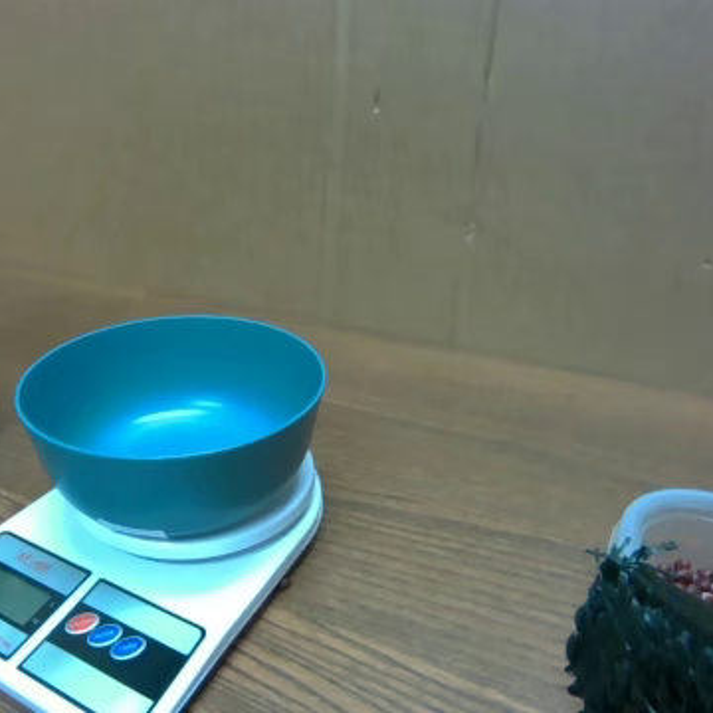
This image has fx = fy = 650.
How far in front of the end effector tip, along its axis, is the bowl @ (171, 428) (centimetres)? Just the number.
29
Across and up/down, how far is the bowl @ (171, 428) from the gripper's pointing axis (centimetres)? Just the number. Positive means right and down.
-7, 15
